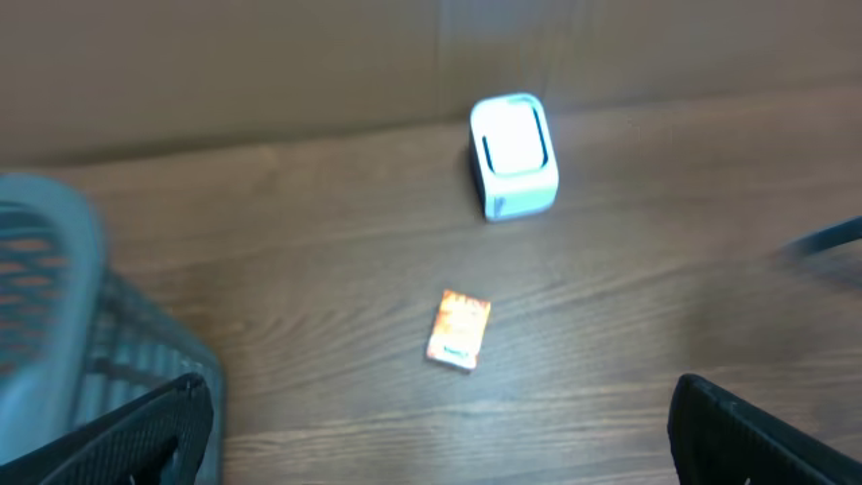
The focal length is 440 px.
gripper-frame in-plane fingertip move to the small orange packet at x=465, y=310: Right 4 centimetres and down 20 centimetres
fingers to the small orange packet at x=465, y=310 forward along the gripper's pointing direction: 32 centimetres
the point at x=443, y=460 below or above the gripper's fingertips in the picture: Below
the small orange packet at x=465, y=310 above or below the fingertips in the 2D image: Above
